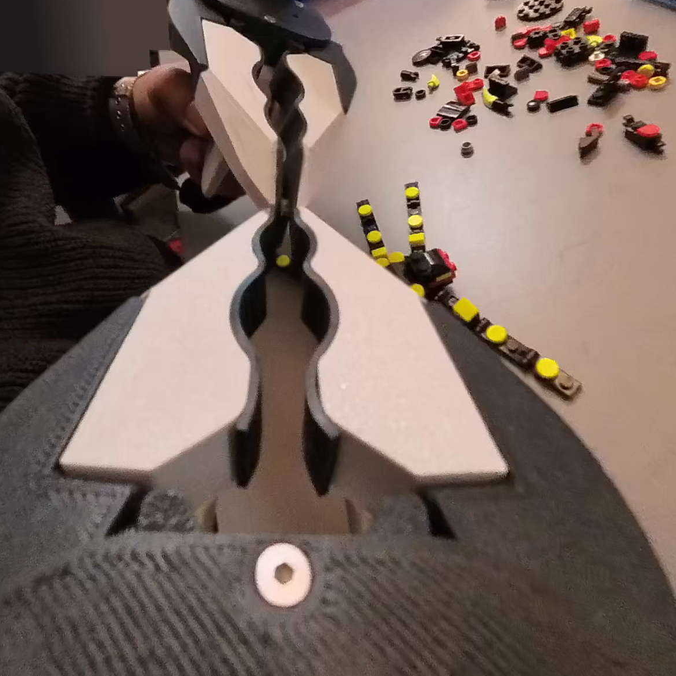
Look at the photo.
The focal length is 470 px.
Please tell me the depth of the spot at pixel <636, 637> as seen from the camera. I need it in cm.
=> around 5.9 centimetres
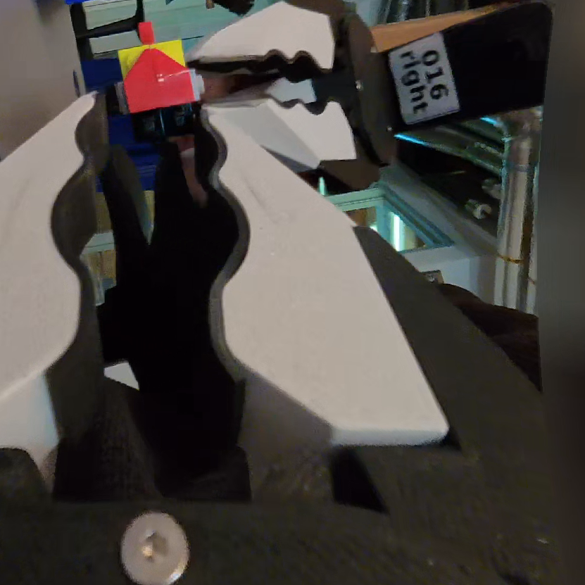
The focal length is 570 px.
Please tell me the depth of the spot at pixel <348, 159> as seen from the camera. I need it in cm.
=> around 24.1 centimetres
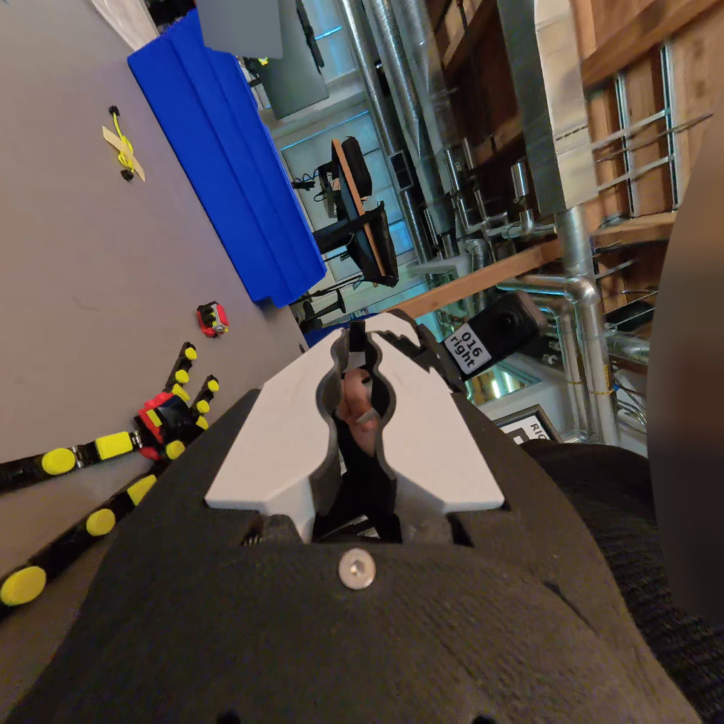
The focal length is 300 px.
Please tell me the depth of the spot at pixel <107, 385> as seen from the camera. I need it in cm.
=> around 13.4 centimetres
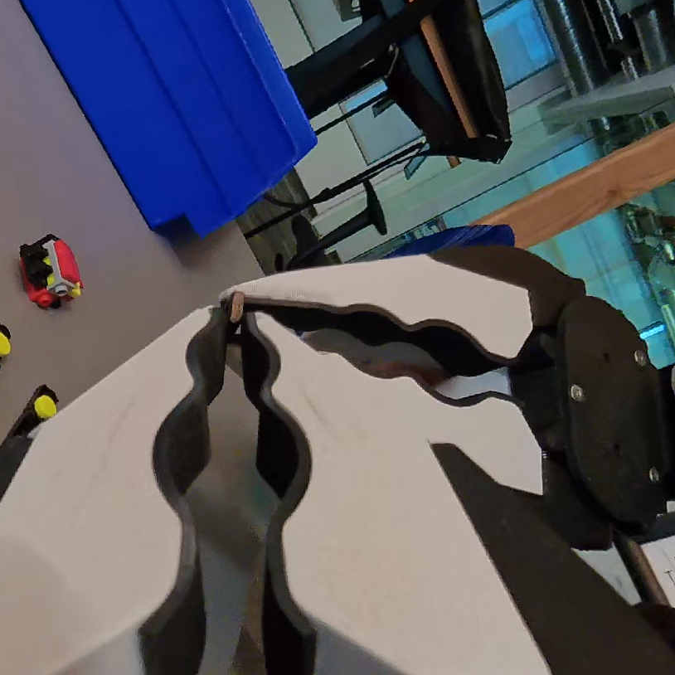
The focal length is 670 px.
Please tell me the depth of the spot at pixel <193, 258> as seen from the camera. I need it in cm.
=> around 45.9 centimetres
